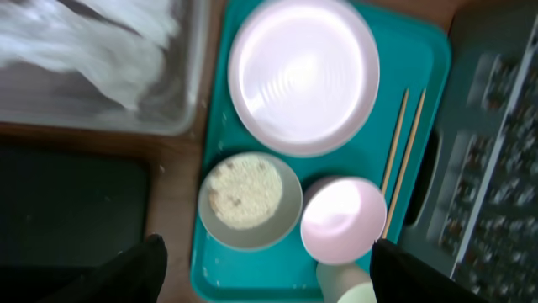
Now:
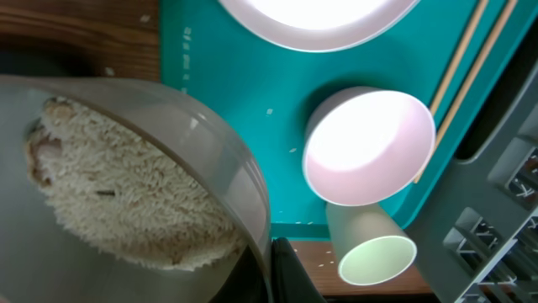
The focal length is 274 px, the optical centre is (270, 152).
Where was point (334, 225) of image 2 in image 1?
[324, 282]
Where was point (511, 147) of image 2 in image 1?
[435, 214]
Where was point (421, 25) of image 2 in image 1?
[366, 137]
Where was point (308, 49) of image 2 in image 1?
[299, 153]
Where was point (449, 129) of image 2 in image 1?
[397, 202]
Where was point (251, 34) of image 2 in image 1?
[262, 144]
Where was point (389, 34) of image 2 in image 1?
[348, 142]
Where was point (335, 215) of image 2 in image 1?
[325, 272]
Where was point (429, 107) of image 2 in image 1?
[381, 187]
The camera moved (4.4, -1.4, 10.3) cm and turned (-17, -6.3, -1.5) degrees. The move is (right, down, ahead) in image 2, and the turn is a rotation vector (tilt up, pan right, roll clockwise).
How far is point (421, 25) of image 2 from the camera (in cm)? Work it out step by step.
Match in image 1: (366, 137)
Lens distortion: small
Corrected for the turn = (366, 137) rotated by (17, 6.3, 1.5) degrees = (411, 52)
Parallax in y = 52 - 25 = 27 px
Pixels from centre = 52 - 152 = -100 px
Depth = (focal length * move down - pixels from centre * move ahead) / parallax = (274 * (-1.4) - (-100) * 10.3) / 27 = (-383.6 - (-1030)) / 27 = 646.4 / 27 = 23.9 cm
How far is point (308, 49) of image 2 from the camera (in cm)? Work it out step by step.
Match in image 1: (299, 153)
Lens distortion: small
Corrected for the turn = (299, 153) rotated by (17, 6.3, 1.5) degrees = (333, 70)
Parallax in x = 333 - 308 = 25 px
Pixels from centre = 333 - 270 = 63 px
Depth = (focal length * move right - pixels from centre * move ahead) / parallax = (274 * 4.4 - 63 * 10.3) / 25 = (1205.6 - 648.9) / 25 = 556.7 / 25 = 22.3 cm
